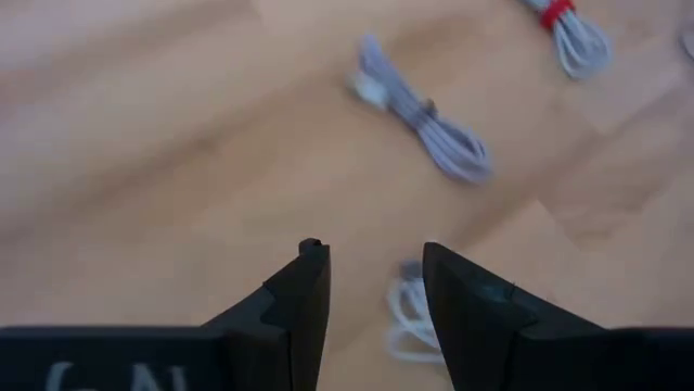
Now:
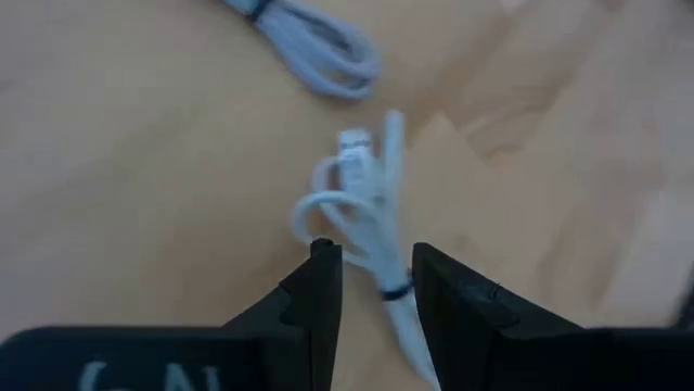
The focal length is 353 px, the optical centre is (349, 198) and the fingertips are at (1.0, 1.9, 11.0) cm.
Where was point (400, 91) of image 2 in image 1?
[507, 184]
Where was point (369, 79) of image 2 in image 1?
[483, 169]
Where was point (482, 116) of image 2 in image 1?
[573, 207]
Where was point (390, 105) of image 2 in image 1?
[498, 193]
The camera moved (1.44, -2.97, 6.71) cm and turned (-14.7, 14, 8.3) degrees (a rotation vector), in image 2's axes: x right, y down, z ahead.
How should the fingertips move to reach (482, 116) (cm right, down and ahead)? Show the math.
Match in image 1: (573, 207)
Lens distortion: small
Without the rotation = (573, 207) rotated by (14.7, -14, -8.3) degrees = (465, 95)
Disparity in y = 95 - 116 = -21 px
Pixels from centre = 95 - 198 = -103 px
Depth = (focal length * move down - pixels from centre * move ahead) / disparity = (353 * (-2.97) - (-103) * 6.71) / (-21) = (-1048.41 - (-691.13)) / (-21) = -357.28 / (-21) = 17.0 cm
Right of the camera = (x - centre x) * depth / focal length = (482 - 349) * 17.0 / 353 = 6.4 cm
Down from the camera = (y - centre y) * depth / focal length = (116 - 198) * 17.0 / 353 = -3.9 cm
Offset = (right, down, depth) - fingertips = (6.4, -3.9, 17.0) - (1.0, 1.9, 11.0) = (5.4, -5.8, 6.0) cm
Is that point where the fingertips would close? no
